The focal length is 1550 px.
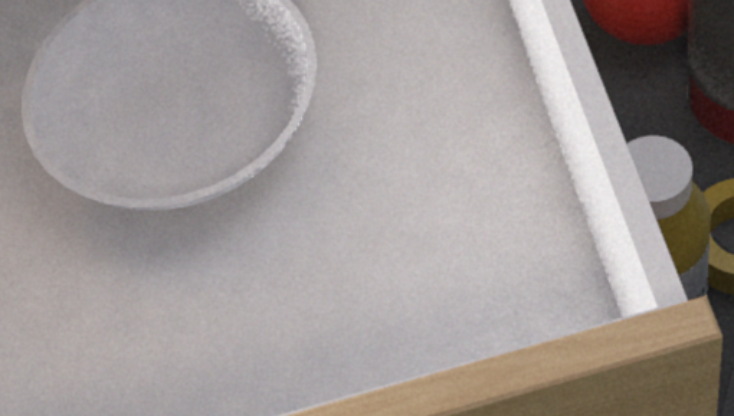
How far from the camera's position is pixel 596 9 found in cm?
73.5

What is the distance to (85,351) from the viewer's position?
495 millimetres

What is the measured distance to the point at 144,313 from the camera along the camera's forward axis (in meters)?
0.499

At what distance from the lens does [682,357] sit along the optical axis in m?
0.378

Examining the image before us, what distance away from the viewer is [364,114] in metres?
0.527

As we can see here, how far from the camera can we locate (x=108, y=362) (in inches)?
19.35

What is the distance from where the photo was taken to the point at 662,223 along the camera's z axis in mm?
592

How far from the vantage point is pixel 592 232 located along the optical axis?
0.486 metres

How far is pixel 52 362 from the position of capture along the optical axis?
0.495 meters
